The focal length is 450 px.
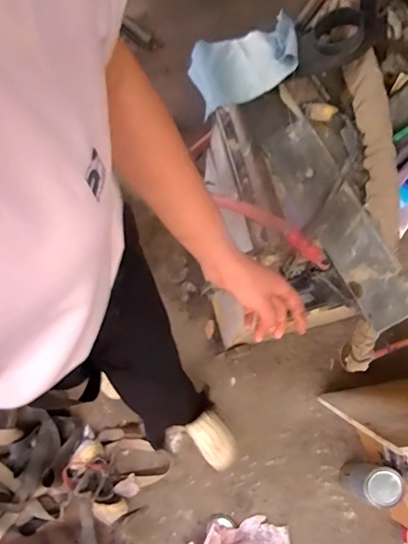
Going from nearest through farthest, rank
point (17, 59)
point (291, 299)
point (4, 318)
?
point (17, 59) → point (4, 318) → point (291, 299)

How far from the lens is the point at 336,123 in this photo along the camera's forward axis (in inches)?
31.40

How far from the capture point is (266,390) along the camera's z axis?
4.651ft

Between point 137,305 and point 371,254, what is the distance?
459mm

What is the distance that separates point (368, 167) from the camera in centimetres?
72.0

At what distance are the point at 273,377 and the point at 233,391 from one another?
147 millimetres

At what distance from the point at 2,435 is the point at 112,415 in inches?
13.64

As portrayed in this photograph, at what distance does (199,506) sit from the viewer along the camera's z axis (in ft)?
4.11

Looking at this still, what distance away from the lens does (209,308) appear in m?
1.48

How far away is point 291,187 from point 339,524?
105.6 centimetres

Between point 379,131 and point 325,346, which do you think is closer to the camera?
point 379,131

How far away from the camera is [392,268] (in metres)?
0.70

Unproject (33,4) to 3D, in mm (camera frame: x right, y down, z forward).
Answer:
(-75, -112, 225)

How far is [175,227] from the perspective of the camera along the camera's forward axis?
510 mm

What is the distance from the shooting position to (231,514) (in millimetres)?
1245

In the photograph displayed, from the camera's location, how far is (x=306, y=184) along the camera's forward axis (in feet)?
2.47

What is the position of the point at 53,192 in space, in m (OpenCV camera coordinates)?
(-0.086, -0.042, 0.270)

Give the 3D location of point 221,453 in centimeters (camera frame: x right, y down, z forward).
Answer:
(5.2, 52.2, 119.8)

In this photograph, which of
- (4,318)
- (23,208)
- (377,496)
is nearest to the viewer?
(23,208)

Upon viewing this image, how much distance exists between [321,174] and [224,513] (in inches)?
40.03

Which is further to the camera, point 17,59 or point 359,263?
point 359,263

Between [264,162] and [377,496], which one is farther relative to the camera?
[377,496]

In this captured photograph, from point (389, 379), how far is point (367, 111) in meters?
0.90
